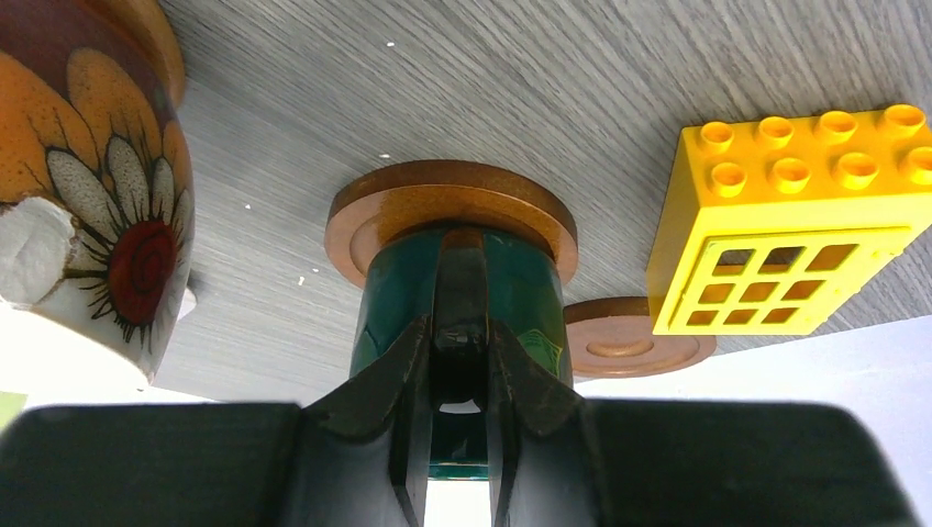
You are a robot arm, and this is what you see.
What is the lateral distance, with direction, from the gripper tips to the green cup? Answer in a sentence.

To line the gripper up with the green cup, it needs to move 2.1 centimeters to the left.

Does reaching the yellow block mean moving the hand left or right? Answer in a sentence.

Horizontally, the yellow block is offset from the gripper to the right.

Along the gripper's forward direction, how far do the fingertips have left to the green cup? Answer in a sentence.

The axial distance from the jaws to the green cup is 1.8 centimeters.

